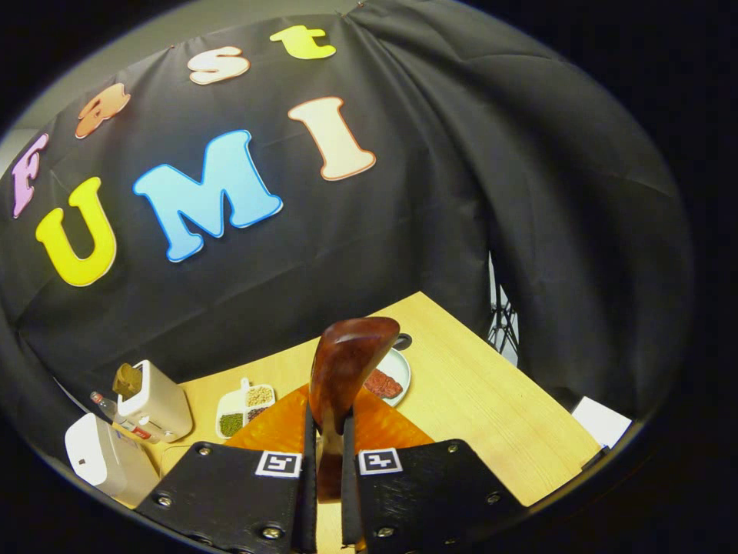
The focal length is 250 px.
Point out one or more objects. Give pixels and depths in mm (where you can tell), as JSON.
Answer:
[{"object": "plate", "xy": [403, 372], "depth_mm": 434}, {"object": "wooden table", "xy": [486, 400], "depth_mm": 340}, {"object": "rice cooker", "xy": [98, 454]}, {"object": "wooden spoon", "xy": [346, 369], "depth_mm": 82}]

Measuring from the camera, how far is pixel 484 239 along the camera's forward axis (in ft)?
2.395

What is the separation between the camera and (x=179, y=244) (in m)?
0.507

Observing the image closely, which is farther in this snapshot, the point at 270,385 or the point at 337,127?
the point at 337,127

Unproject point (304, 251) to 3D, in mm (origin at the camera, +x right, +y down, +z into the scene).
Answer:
(-177, -83, 665)

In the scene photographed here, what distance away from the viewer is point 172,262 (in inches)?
19.97

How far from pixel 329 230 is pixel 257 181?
0.830ft

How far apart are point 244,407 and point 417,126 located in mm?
996

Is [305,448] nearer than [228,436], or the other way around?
[305,448]

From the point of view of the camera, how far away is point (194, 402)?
457 mm

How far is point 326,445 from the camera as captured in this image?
90 millimetres

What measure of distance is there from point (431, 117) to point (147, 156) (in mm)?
847

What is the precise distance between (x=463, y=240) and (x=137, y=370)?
1.024 m

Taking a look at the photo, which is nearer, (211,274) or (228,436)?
(228,436)

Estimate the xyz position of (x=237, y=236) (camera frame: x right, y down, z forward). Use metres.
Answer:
(-0.346, -0.126, 0.579)

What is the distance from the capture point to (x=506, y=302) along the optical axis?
0.854 metres

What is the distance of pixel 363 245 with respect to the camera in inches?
27.85

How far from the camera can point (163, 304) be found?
51.4 cm
